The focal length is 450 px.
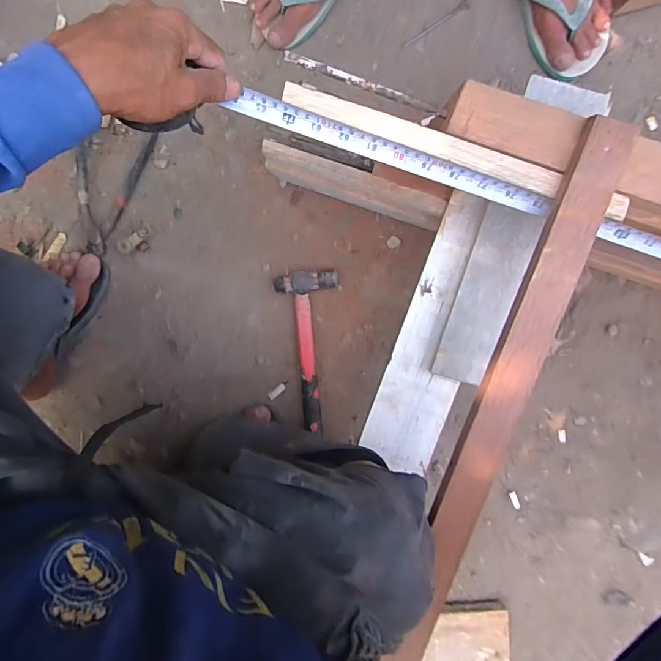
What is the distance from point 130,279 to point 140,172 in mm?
165

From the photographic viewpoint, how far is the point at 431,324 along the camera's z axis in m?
0.54

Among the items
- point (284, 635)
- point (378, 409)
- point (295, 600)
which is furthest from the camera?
point (378, 409)

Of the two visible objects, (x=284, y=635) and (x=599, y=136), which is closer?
(x=284, y=635)

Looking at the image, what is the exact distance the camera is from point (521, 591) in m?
0.75

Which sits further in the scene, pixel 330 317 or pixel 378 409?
pixel 330 317

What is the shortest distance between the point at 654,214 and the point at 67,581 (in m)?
0.51

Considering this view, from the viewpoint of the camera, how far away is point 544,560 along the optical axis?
739 millimetres

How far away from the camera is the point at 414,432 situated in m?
0.56

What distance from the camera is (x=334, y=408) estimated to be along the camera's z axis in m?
0.71

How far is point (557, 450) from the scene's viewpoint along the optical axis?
2.322 feet

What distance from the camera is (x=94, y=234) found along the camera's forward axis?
66.5 centimetres

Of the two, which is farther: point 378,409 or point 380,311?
point 380,311

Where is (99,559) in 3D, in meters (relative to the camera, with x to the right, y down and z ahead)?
(-0.128, 0.125, 0.255)

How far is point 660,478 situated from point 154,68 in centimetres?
82.8

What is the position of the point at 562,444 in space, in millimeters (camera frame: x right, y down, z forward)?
(348, 166, 706)

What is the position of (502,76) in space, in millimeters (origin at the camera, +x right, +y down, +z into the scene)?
(242, -362, 609)

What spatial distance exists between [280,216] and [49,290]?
1.091ft

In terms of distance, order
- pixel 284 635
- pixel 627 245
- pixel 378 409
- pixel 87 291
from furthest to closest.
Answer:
pixel 87 291 > pixel 378 409 > pixel 627 245 > pixel 284 635

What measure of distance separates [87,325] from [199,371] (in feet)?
0.62

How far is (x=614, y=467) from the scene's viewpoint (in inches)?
27.60

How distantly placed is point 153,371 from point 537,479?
0.61 metres

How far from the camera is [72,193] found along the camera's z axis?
66.6 cm
